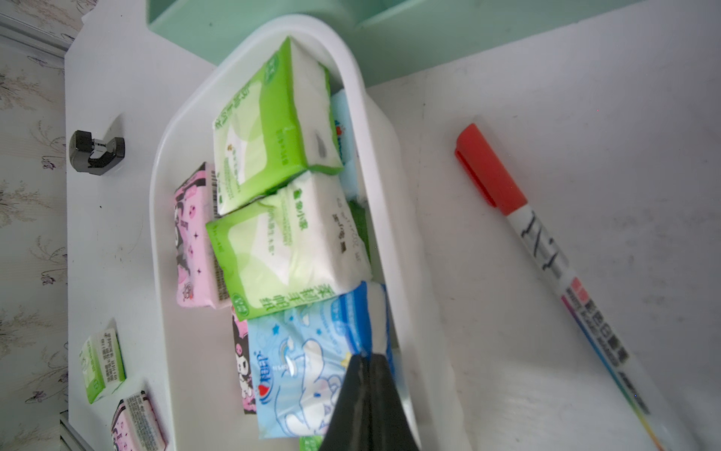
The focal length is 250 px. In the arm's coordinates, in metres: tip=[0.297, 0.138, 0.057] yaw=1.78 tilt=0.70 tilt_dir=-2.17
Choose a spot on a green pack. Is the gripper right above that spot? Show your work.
Green pack: at (102, 363)
Going straight down, the gripper lands at: (408, 325)
Gap right in the picture ≈ -0.417 m
Gap up in the picture ≈ -0.119 m
Picture right, in the arm's axes = (cos(yaw), sin(yaw)) = (cos(1.78), sin(1.78)) = (-0.208, 0.978)
Picture up, in the arm's axes = (-sin(yaw), cos(yaw)) = (-0.978, -0.208)
Move = gap right × picture right + gap up × picture up = -0.417 × (-0.208, 0.978) + (-0.119) × (-0.978, -0.208) = (0.203, -0.383) m
Target = tip + move = (0.297, 0.138) + (0.203, -0.383) = (0.500, -0.245) m
Length of the move = √(0.203² + (-0.383)²) = 0.433 m
Lined up (within 0.02 m)? 0.433 ≥ 0.02, so no
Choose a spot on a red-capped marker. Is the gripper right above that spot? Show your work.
Red-capped marker: at (507, 188)
Going straight down, the gripper lands at: (408, 325)
Gap right in the picture ≈ 0.048 m
Gap up in the picture ≈ 0.067 m
Picture right, in the arm's axes = (cos(yaw), sin(yaw)) = (cos(1.78), sin(1.78)) = (-0.208, 0.978)
Picture up, in the arm's axes = (-sin(yaw), cos(yaw)) = (-0.978, -0.208)
Move = gap right × picture right + gap up × picture up = 0.048 × (-0.208, 0.978) + 0.067 × (-0.978, -0.208) = (-0.076, 0.033) m
Target = tip + move = (0.297, 0.138) + (-0.076, 0.033) = (0.221, 0.171) m
Length of the move = √((-0.076)² + 0.033²) = 0.083 m
Lined up (within 0.02 m)? 0.083 ≥ 0.02, so no
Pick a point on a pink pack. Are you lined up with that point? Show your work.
Pink pack: at (135, 421)
Going straight down, the gripper lands at: (408, 325)
Gap right in the picture ≈ -0.311 m
Gap up in the picture ≈ -0.152 m
Picture right, in the arm's axes = (cos(yaw), sin(yaw)) = (cos(1.78), sin(1.78)) = (-0.208, 0.978)
Picture up, in the arm's axes = (-sin(yaw), cos(yaw)) = (-0.978, -0.208)
Move = gap right × picture right + gap up × picture up = -0.311 × (-0.208, 0.978) + (-0.152) × (-0.978, -0.208) = (0.213, -0.273) m
Target = tip + move = (0.297, 0.138) + (0.213, -0.273) = (0.510, -0.135) m
Length of the move = √(0.213² + (-0.273)²) = 0.346 m
Lined up (within 0.02 m)? 0.346 ≥ 0.02, so no
